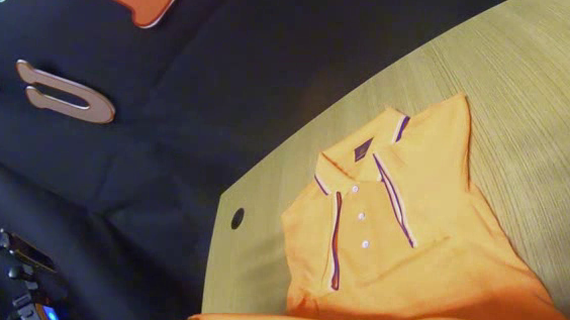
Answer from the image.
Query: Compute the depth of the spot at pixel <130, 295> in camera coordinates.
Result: about 91.0 centimetres
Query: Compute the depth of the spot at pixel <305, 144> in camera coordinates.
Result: about 62.2 centimetres
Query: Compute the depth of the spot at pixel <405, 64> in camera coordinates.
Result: about 50.3 centimetres
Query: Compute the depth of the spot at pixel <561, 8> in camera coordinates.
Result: about 28.4 centimetres
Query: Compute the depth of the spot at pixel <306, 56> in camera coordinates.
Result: about 52.9 centimetres
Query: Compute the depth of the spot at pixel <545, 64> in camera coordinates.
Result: about 27.1 centimetres
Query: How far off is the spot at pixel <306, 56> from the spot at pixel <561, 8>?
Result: about 41.4 centimetres
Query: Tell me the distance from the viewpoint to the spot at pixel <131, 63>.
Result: about 53.9 centimetres
